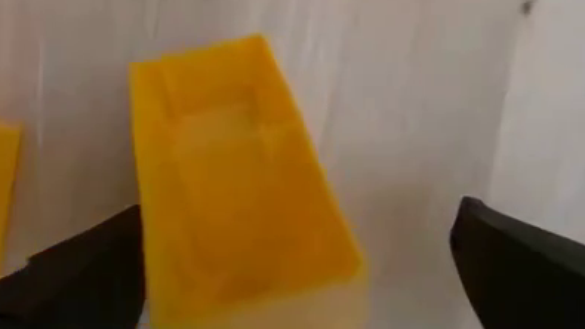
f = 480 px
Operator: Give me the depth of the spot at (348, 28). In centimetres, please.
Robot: 12.5 cm
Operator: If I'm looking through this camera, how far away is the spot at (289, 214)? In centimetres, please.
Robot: 8.5 cm
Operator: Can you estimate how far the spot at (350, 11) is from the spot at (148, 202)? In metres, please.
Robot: 0.075 m
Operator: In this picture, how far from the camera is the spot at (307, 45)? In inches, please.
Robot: 4.9 in
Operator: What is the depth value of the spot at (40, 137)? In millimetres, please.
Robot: 114 mm
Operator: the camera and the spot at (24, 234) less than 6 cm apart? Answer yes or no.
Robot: no
